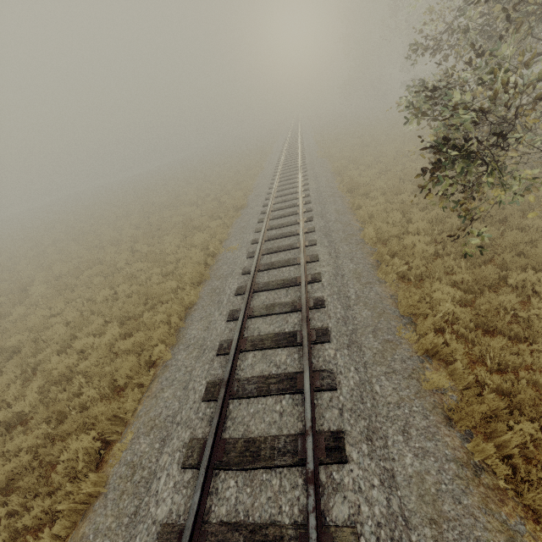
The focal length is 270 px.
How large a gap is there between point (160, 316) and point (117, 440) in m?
3.45

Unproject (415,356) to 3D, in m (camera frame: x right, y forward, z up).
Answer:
(2.67, 5.01, -1.57)

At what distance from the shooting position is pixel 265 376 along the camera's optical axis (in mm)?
5133

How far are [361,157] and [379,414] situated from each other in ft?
61.4

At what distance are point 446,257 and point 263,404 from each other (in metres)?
6.54

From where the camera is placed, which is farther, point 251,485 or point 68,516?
point 68,516

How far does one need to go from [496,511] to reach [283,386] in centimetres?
303

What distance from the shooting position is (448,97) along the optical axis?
4773mm

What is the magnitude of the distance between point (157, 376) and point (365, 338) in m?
4.80

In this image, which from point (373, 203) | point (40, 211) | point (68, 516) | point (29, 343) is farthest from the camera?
point (40, 211)

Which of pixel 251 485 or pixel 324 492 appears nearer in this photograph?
pixel 324 492

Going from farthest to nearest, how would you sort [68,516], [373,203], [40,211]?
[40,211] > [373,203] > [68,516]

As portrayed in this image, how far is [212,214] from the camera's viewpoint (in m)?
16.8

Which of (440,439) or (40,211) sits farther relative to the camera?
(40,211)

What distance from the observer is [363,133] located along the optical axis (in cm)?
2681

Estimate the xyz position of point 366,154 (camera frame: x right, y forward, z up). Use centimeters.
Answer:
(673, 1916, 823)

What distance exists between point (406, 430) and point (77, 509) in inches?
212

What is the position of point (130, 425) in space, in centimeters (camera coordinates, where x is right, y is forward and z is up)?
(-282, 546, -311)

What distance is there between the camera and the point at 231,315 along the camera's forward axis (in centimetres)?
699

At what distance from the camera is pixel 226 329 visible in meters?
6.65

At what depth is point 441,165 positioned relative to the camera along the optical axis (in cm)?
530

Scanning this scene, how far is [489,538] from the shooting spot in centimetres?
293

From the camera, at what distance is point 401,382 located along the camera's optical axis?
4.57m
